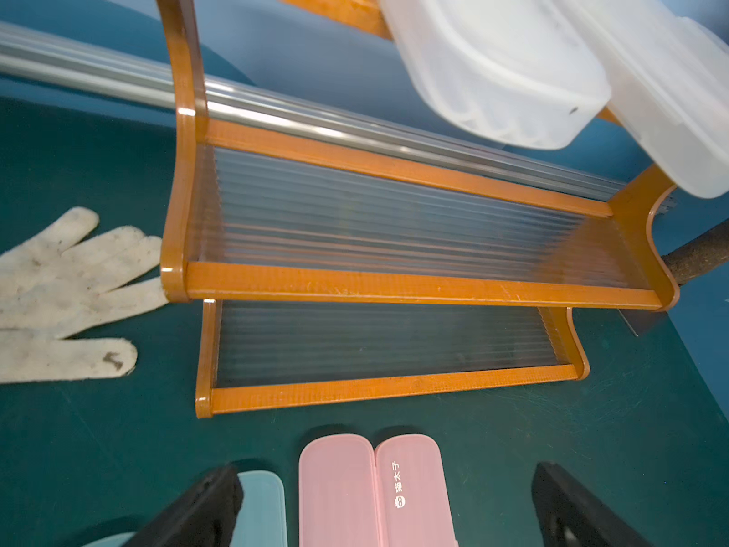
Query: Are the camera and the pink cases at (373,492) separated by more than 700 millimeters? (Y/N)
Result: N.
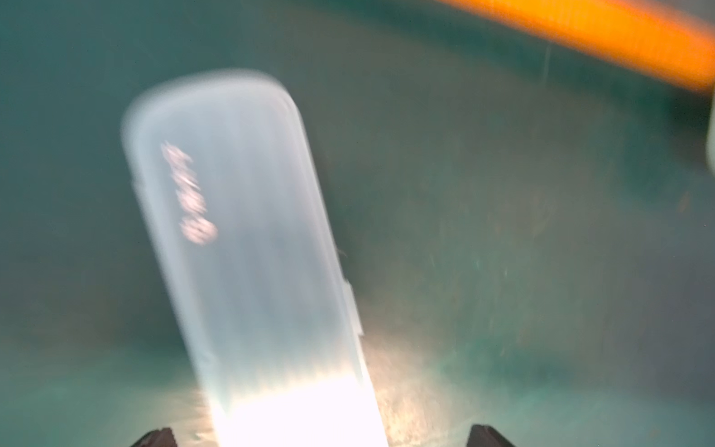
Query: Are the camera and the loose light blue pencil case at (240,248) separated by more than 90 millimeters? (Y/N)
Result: Y.
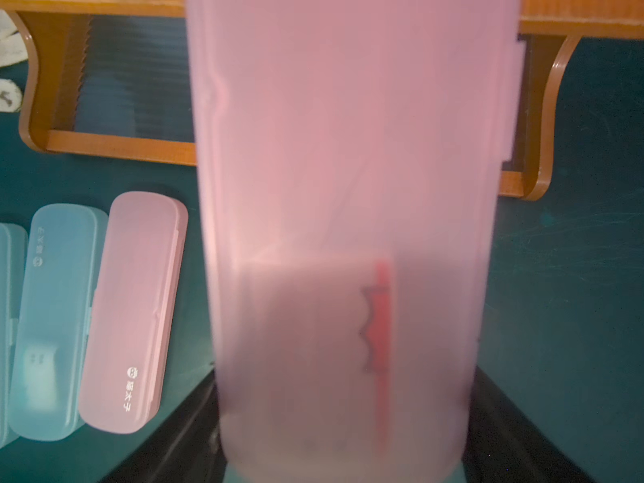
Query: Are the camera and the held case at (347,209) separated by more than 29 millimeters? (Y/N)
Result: Y.
